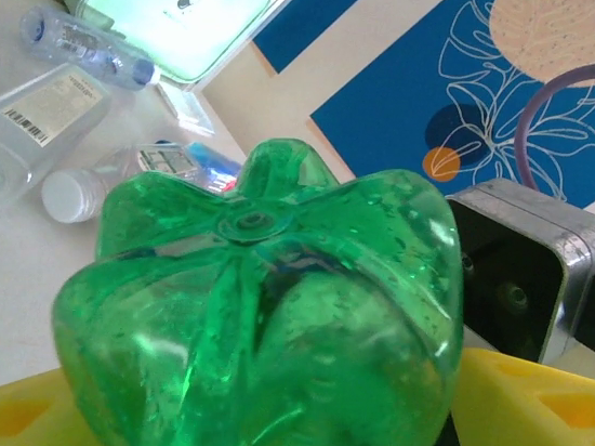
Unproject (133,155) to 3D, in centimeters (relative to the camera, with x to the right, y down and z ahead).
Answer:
(-14.2, -5.8, 36.2)

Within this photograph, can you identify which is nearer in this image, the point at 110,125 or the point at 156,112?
the point at 110,125

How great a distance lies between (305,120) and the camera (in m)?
0.824

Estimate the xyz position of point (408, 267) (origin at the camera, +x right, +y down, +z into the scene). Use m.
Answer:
(0.019, 0.007, 0.072)

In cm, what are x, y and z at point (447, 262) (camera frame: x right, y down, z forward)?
(2.6, 0.7, 7.5)

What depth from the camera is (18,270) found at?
273 mm

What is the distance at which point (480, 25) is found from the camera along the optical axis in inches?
27.86

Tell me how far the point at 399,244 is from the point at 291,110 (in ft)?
2.601

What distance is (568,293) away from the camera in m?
0.107

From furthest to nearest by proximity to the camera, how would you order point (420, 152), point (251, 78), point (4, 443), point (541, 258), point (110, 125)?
point (251, 78) → point (420, 152) → point (110, 125) → point (541, 258) → point (4, 443)

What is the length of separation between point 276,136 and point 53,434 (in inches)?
31.74

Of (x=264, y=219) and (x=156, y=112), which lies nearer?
(x=264, y=219)

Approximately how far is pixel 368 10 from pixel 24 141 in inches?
26.96

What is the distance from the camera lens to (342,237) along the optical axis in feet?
0.239

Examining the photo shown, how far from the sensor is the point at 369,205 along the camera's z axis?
0.257ft

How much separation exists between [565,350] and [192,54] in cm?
69.4

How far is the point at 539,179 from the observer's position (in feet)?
2.242

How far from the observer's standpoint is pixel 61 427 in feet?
0.206

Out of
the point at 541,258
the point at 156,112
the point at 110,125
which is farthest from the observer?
the point at 156,112

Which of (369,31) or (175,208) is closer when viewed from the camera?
(175,208)

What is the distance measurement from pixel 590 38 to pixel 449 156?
0.267 m

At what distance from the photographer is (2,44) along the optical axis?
0.406 meters

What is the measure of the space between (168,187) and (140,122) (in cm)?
49.5
